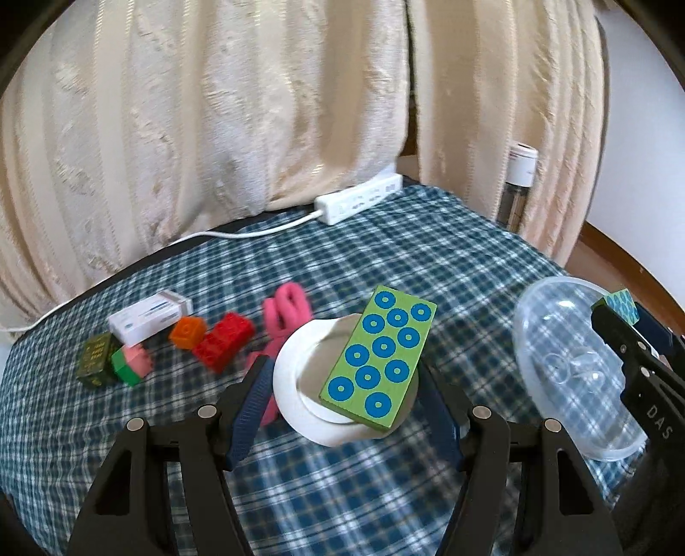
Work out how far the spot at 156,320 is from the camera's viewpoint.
24.4 cm
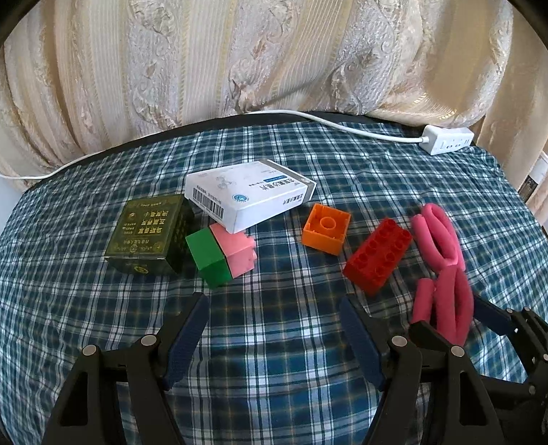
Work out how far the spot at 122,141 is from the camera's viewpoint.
33.4 cm
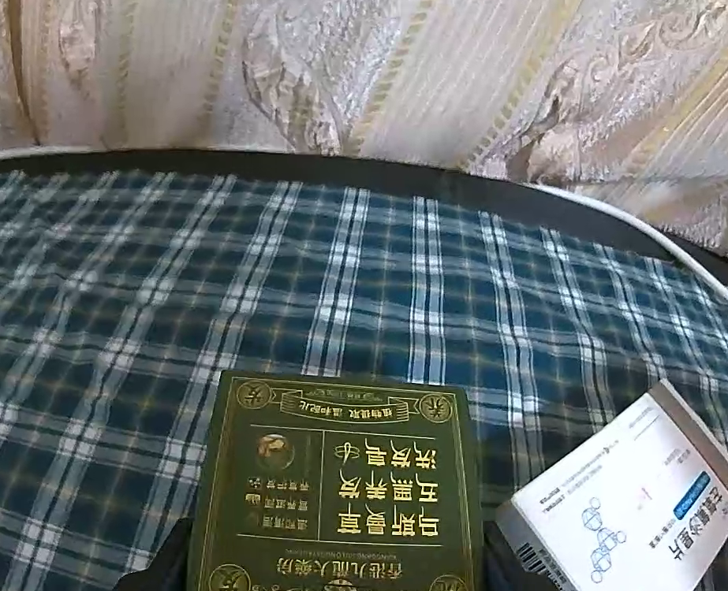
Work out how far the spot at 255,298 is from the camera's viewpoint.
19.8 cm
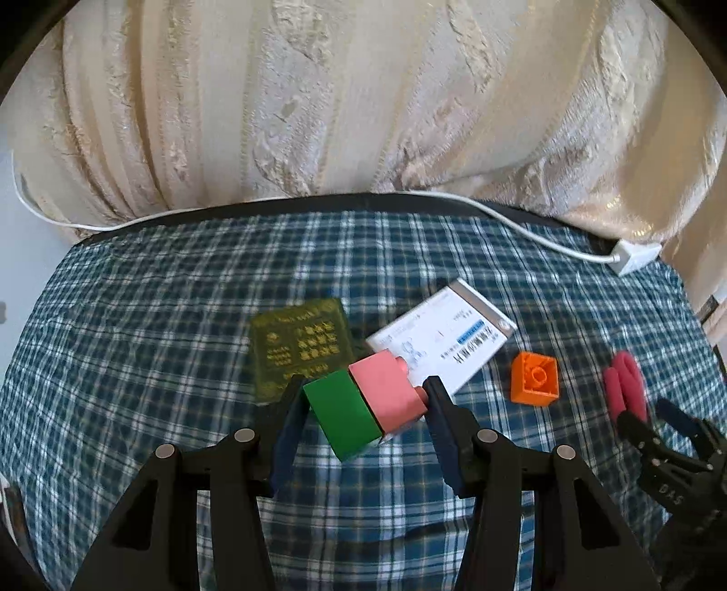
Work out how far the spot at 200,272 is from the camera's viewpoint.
25.1 cm
